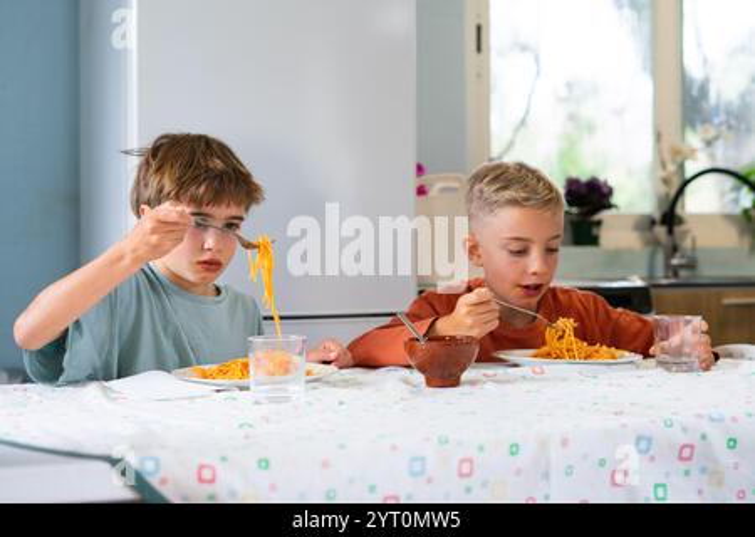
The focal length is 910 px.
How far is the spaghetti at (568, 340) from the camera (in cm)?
164.3
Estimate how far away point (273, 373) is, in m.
1.215
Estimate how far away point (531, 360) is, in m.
1.545
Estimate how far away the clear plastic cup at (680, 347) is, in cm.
154.1
